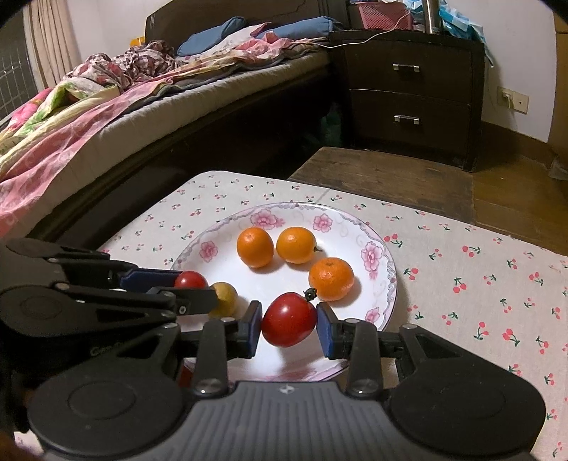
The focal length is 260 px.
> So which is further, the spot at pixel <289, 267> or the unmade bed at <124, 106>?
Farther: the unmade bed at <124, 106>
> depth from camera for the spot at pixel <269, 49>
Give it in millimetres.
It's 586mm away.
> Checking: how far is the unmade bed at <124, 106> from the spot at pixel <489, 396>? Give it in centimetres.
Roughly 49.8cm in a straight line.
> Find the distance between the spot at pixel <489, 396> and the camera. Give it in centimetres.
4.2cm.
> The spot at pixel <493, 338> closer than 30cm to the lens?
yes
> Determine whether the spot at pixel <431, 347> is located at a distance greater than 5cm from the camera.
yes
